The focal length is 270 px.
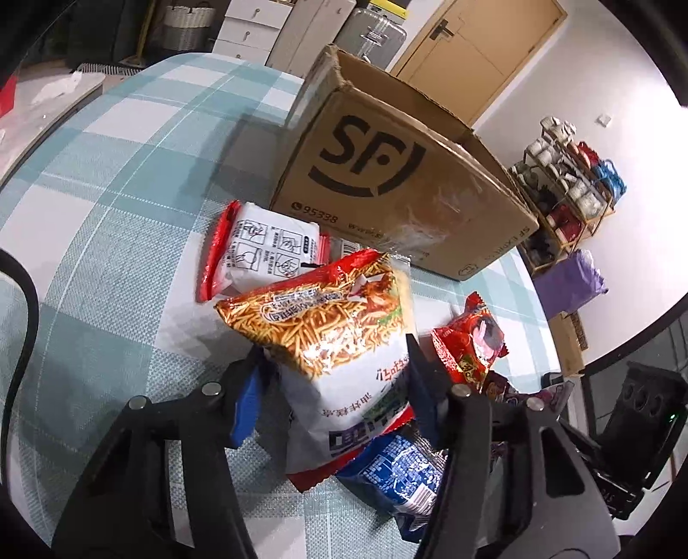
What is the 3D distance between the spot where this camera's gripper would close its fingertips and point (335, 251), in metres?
0.061

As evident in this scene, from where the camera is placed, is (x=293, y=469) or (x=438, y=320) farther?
(x=438, y=320)

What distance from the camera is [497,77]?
1547 mm

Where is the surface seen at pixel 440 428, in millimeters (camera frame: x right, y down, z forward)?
(31, 48, 65)

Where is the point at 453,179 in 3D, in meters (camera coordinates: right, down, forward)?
(0.072, -0.056, 0.146)

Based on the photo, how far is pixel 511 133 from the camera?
1.662 m

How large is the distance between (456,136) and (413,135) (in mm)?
195

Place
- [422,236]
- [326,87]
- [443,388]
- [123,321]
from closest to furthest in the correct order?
[443,388] < [123,321] < [326,87] < [422,236]

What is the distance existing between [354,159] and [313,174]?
0.081 feet

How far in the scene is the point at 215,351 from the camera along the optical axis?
11.4 centimetres

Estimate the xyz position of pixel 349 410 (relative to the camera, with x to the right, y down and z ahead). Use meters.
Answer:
(0.004, 0.049, 0.082)

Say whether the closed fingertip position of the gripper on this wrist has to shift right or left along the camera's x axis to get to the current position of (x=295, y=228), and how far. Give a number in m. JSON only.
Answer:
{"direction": "left", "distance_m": 0.024}

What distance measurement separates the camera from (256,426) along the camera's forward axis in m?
0.104

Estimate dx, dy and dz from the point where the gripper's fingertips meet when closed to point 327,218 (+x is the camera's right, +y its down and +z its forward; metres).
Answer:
(-0.006, -0.069, 0.043)

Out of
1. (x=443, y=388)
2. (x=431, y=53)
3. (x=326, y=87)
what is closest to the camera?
(x=443, y=388)

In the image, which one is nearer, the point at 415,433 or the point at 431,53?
the point at 415,433

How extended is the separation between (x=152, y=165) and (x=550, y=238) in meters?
1.740

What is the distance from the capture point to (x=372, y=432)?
0.089m

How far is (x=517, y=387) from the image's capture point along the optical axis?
21.3 centimetres

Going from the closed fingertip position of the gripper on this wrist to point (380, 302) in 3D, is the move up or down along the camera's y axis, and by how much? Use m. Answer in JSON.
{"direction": "up", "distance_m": 0.023}

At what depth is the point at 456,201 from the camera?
6.31 inches

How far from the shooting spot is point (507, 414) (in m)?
0.062

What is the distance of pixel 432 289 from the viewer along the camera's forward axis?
0.730 ft

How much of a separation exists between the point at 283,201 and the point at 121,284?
109 millimetres

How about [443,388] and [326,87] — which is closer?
[443,388]

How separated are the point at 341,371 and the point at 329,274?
38mm

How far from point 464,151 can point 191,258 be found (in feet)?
0.553
